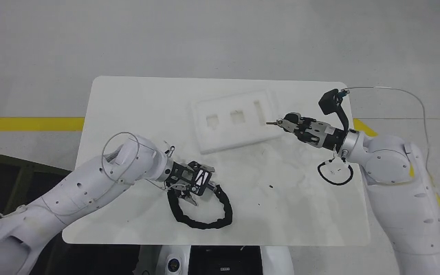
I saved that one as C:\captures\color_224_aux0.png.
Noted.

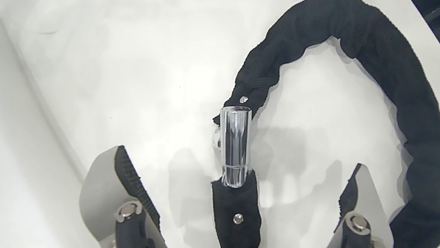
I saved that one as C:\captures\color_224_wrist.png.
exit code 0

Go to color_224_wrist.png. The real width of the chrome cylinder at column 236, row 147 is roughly 0.018 m.
